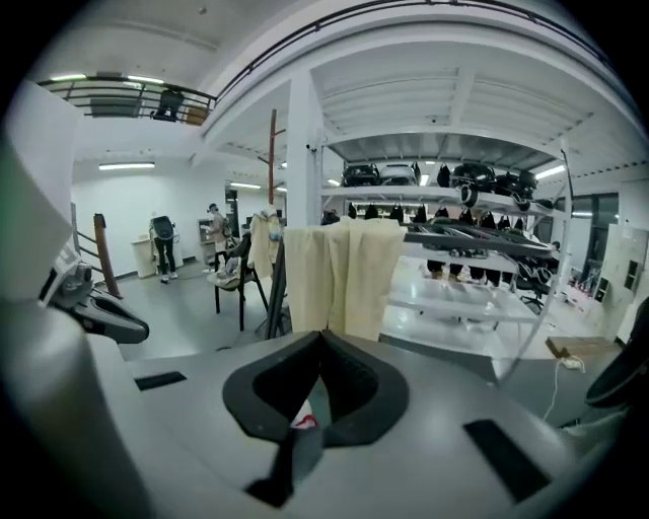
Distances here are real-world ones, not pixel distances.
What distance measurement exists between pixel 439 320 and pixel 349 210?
1.643m

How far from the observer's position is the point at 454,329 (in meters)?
1.232

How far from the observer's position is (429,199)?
125.7cm

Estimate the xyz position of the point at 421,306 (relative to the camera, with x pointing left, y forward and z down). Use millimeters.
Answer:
(-707, 997, 371)

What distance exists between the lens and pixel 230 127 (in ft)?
5.617

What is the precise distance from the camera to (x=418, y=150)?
3.575 feet

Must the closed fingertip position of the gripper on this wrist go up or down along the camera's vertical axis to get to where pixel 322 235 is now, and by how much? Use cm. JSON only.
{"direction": "up", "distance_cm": 10.4}

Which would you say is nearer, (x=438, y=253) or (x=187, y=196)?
(x=438, y=253)

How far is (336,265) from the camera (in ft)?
1.189

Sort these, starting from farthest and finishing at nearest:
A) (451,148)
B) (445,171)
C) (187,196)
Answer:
(187,196) → (445,171) → (451,148)

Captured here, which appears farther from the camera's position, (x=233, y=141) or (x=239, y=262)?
(x=233, y=141)

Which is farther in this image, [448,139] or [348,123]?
[348,123]

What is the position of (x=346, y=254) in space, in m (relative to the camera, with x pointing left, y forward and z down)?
(-0.049, 0.352, -0.003)

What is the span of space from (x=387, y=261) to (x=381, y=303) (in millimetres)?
103

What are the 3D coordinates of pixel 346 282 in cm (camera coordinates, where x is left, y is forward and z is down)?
(-5.2, 36.9, 6.4)

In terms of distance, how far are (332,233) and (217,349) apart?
127.3cm

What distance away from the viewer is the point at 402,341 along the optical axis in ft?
3.557

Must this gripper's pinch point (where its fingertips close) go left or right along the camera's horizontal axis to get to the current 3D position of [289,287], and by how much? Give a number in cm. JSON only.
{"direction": "left", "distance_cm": 10.0}

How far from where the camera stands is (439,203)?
1214 mm

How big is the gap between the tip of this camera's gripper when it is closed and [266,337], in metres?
0.733

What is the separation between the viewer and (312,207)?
4.081ft

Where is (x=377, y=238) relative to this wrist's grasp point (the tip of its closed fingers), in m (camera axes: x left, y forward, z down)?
(-0.118, 0.209, -0.090)

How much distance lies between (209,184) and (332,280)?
480.2 centimetres

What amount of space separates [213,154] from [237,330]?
11.891 feet

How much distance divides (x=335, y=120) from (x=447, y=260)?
2.686 metres

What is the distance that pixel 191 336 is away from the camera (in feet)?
3.299

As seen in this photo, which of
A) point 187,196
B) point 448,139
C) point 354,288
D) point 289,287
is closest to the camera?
point 354,288
